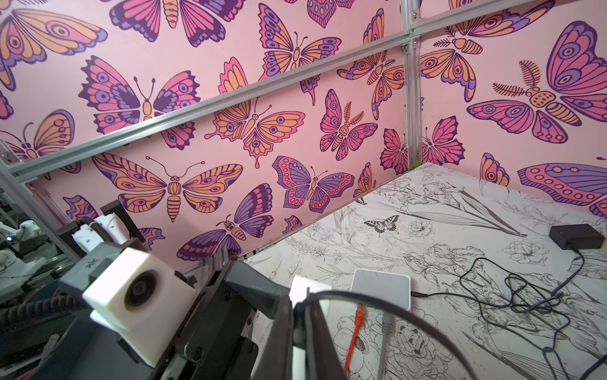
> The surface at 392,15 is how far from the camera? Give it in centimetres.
61.1 cm.
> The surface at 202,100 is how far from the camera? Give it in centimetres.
52.1 cm.
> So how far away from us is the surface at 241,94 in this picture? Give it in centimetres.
51.9 cm.
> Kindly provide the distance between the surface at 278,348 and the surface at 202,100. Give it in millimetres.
562 mm.
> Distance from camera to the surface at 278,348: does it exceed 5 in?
No.
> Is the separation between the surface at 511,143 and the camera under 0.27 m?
No.
